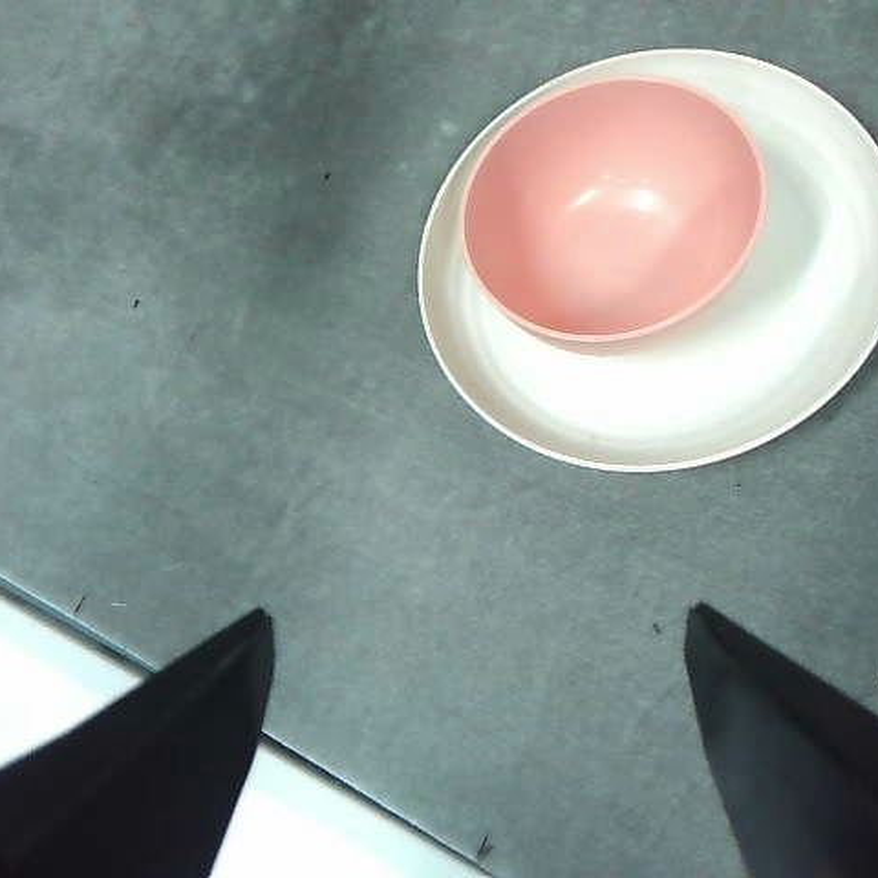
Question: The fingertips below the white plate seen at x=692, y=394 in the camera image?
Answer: Yes

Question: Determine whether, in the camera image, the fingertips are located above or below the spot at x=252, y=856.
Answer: Above

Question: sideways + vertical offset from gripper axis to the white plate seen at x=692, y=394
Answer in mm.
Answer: Right: 92 millimeters and down: 40 millimeters

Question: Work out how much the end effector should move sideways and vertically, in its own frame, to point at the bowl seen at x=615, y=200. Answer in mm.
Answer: Right: 66 millimeters and up: 34 millimeters

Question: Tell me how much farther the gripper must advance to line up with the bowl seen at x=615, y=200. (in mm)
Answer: Approximately 308 millimeters

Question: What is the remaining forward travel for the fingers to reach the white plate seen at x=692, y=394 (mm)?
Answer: Approximately 235 millimeters

